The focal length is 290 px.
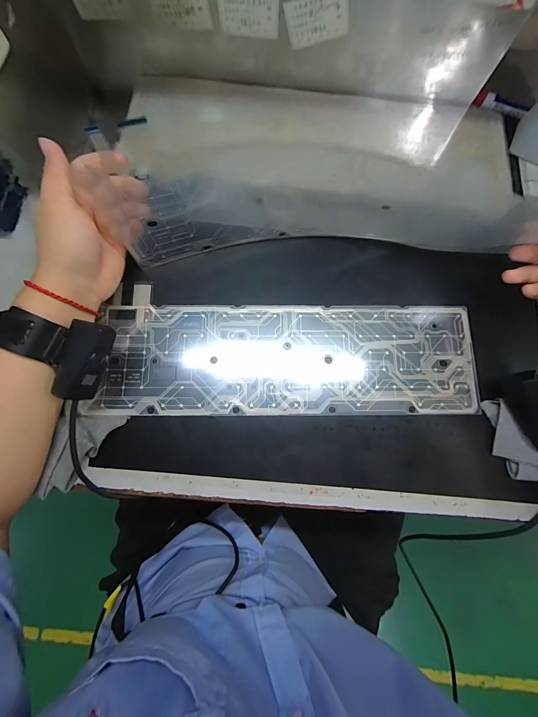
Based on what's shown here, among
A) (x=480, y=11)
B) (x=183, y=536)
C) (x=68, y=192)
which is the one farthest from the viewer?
(x=183, y=536)

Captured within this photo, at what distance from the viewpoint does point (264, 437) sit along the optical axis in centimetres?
30.5

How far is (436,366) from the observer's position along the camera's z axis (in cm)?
32.4

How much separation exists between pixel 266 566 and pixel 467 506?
25.2 centimetres

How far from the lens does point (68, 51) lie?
34.3cm

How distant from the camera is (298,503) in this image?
29.4cm

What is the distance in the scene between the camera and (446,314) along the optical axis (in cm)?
33.8

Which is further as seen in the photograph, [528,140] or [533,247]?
[528,140]

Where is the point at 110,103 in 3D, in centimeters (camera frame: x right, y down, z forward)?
(-21.6, -34.7, 39.9)

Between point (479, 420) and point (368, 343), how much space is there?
0.14m

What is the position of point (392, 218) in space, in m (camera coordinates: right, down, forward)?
(0.140, -0.159, 0.332)

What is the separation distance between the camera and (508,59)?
1.342 feet

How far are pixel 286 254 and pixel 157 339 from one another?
0.599 feet

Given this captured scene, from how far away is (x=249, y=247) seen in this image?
14.00 inches

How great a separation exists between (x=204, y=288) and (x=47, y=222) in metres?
0.16

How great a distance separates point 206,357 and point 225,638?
0.909ft

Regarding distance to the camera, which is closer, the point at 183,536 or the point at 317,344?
the point at 317,344

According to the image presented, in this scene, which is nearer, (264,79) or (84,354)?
(84,354)

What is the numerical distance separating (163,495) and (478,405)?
34.3 cm

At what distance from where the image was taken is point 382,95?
354mm

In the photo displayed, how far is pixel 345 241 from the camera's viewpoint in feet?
1.13

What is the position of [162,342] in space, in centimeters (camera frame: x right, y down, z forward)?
(-11.8, -1.8, 32.4)

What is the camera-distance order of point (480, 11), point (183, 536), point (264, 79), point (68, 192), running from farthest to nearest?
point (183, 536), point (264, 79), point (480, 11), point (68, 192)
